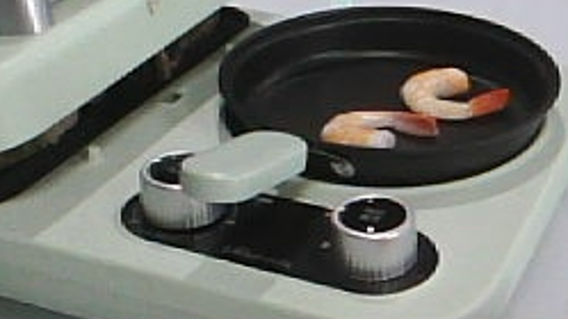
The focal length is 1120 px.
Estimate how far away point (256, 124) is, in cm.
49.8
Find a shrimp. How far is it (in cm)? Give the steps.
Position in the image: (423, 92)
Endpoints: (402, 93), (509, 93)
Apparent size = 509 − 402 = 107 px
Actual size ≈ 5.3 cm
Depth = focal length × actual size ÷ apparent size = 1120 × 5.3 ÷ 107 = 55.5 cm
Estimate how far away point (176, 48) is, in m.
0.60
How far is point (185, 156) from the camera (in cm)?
45.8
